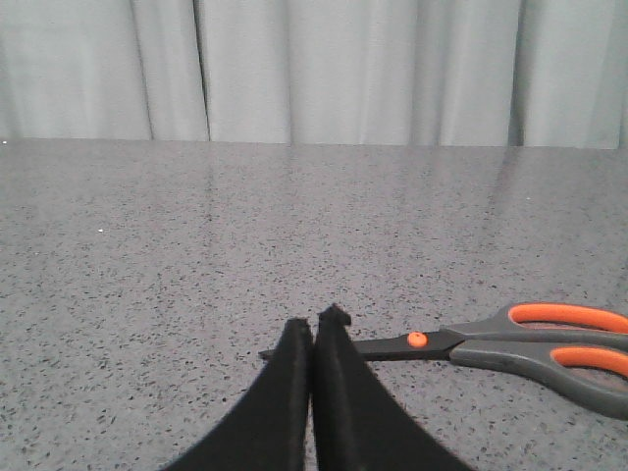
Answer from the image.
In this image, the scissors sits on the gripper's right.
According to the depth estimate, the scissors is 24.9 cm from the camera.
